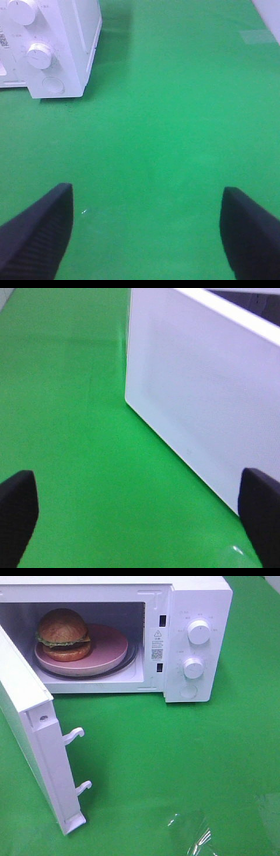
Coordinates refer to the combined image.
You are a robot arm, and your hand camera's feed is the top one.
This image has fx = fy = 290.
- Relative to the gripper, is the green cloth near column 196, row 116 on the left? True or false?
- false
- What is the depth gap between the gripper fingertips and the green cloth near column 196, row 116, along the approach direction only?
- approx. 0.367 meters
